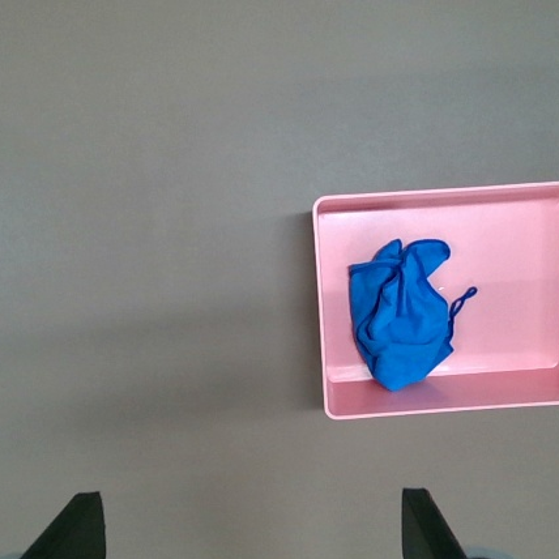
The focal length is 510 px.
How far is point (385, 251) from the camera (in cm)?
60.4
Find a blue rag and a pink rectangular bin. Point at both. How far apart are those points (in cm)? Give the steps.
Blue rag: at (404, 320), depth: about 60.0 cm
Pink rectangular bin: at (537, 244), depth: about 61.3 cm
Gap in the image plane: about 19.0 cm
Depth gap = 61.3 - 60.0 = 1.3 cm
Straight-line distance = sqrt(gap in the image plane^2 + depth gap^2) = sqrt(19.0^2 + 1.3^2) = 19.0 cm
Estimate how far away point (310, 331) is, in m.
0.634
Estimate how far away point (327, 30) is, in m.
0.572
